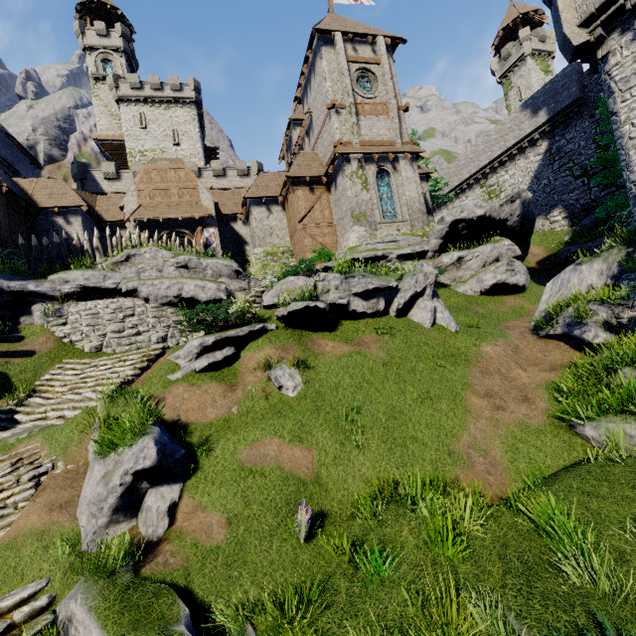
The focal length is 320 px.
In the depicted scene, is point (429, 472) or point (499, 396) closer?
point (429, 472)

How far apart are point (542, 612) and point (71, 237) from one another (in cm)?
2910

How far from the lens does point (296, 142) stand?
1162 inches

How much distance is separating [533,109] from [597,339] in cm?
2405

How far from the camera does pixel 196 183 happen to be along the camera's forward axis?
990 inches

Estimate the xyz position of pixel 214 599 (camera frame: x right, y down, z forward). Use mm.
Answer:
(-1771, 4803, 5422)

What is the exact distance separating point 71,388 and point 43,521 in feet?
20.5

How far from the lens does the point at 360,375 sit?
34.3 feet

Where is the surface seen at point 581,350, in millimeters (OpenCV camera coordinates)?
(9101, 1114, 10969)

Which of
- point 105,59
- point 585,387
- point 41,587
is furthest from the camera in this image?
point 105,59

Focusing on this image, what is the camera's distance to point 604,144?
839 inches

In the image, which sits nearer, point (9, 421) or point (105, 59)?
point (9, 421)

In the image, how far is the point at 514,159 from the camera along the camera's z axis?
1086 inches

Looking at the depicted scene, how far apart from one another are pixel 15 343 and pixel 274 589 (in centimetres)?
1488

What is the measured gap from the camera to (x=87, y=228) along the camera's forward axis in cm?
2369

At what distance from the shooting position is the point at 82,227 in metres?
22.8

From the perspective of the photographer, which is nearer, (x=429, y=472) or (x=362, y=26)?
(x=429, y=472)

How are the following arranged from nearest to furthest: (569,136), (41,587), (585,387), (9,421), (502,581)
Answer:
(502,581) < (41,587) < (585,387) < (9,421) < (569,136)

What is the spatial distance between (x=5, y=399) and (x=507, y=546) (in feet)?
51.8

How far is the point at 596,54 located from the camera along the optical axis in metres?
10.4

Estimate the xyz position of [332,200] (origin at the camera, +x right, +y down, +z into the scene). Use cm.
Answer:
(113, -921, 2486)

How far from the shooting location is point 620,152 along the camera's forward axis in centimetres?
1020

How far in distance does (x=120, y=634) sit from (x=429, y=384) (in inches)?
348
